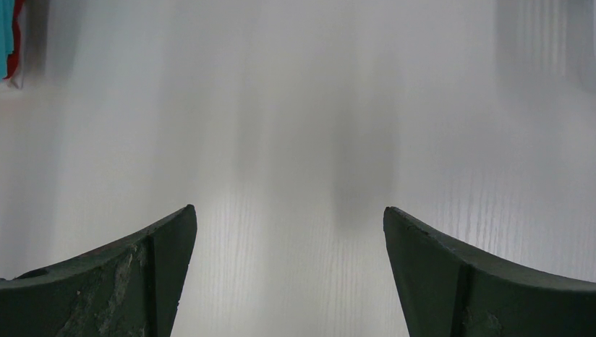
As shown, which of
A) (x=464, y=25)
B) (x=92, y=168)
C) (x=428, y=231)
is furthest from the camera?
(x=92, y=168)

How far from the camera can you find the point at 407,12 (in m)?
0.294

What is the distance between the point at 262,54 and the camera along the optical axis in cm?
33.9

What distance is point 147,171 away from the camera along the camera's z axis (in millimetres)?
377

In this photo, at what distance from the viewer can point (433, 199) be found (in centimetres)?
27.6

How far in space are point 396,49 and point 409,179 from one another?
123 millimetres

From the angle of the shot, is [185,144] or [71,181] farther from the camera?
[71,181]

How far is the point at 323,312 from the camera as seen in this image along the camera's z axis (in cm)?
29.9

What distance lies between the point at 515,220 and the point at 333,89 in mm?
197

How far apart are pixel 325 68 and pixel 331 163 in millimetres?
96

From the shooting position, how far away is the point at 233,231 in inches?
13.19

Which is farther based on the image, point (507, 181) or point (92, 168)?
point (92, 168)

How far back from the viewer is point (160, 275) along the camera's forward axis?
10.8 centimetres

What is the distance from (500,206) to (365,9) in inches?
8.64

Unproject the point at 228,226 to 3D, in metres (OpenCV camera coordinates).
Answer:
(-0.076, 0.063, 0.337)

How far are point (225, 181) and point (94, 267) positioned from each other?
26.7 centimetres

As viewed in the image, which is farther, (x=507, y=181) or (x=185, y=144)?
(x=185, y=144)

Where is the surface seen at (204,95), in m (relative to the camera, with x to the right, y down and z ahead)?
(-0.108, -0.083, 0.359)

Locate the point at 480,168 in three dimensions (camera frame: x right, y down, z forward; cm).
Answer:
(15.6, 0.0, 26.6)

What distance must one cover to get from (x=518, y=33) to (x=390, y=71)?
0.108 m

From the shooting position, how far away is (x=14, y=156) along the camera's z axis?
17.97 inches

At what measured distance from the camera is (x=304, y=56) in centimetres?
32.3

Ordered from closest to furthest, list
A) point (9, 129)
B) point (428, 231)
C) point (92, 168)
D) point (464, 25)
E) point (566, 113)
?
point (428, 231) < point (566, 113) < point (464, 25) < point (92, 168) < point (9, 129)
